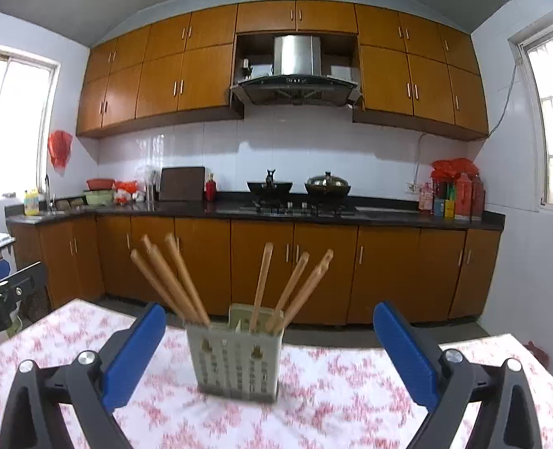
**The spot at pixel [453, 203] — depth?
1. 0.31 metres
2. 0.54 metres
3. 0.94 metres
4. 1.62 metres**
4

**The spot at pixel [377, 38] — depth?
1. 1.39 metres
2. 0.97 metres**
1

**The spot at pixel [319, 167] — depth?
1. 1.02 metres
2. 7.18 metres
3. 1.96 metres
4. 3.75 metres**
3

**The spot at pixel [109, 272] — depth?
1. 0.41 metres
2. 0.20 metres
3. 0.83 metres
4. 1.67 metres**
4

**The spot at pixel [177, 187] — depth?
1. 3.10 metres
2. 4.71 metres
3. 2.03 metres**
3

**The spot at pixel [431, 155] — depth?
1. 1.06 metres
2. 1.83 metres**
2

